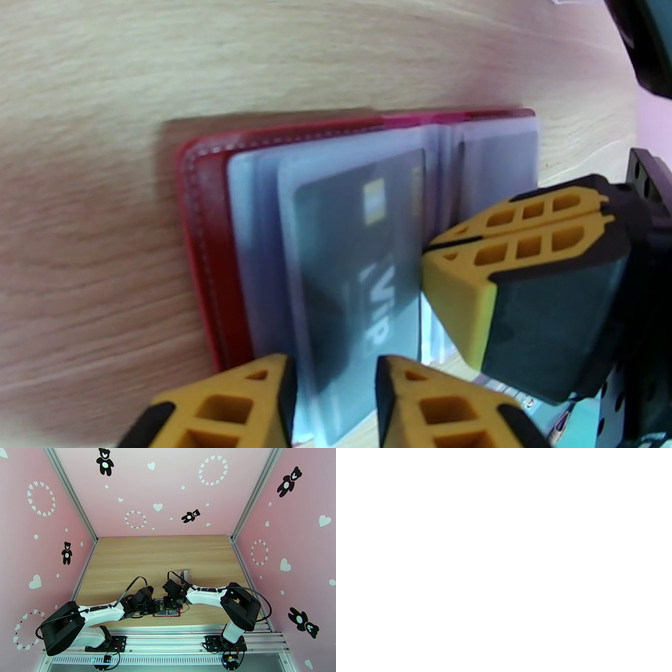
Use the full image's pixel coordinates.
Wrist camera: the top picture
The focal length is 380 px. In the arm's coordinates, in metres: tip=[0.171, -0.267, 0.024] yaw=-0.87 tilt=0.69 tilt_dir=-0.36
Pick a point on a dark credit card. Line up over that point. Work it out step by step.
Dark credit card: at (353, 264)
Going straight down, the gripper lands at: (319, 355)
Gap right in the picture: about 0.012 m
Gap up in the picture: about 0.025 m
Picture right, in the arm's axes = (cos(yaw), sin(yaw)) = (cos(-0.87), sin(-0.87)) = (0.645, -0.764)
Picture up, in the arm's axes = (-sin(yaw), cos(yaw)) = (0.764, 0.645)
Move = gap right * picture right + gap up * picture up = 0.012 * (0.645, -0.764) + 0.025 * (0.764, 0.645) = (0.027, 0.007) m
Target = tip + move = (0.171, -0.267) + (0.027, 0.007) = (0.198, -0.260) m
Length of the move = sqrt(0.027^2 + 0.007^2) = 0.028 m
Lined up to begin with (within 0.02 m)? 0.028 >= 0.02, so no
